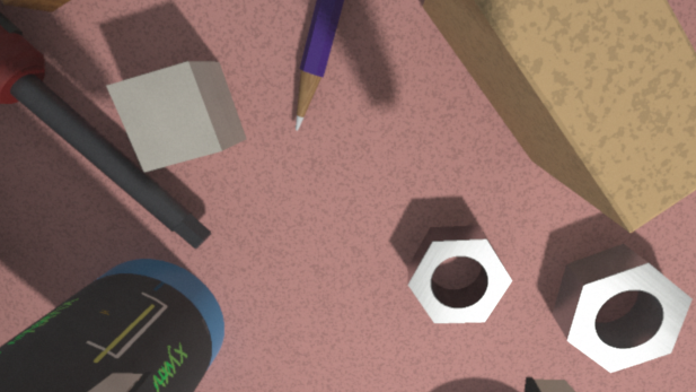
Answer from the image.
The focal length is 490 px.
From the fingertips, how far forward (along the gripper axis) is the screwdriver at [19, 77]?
0.070 meters
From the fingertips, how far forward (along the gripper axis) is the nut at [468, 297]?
0.077 meters
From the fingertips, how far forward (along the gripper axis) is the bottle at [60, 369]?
0.017 meters
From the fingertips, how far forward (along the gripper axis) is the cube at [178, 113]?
0.059 meters
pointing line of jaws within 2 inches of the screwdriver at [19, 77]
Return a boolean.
False
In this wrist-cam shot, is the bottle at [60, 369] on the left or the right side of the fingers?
Left
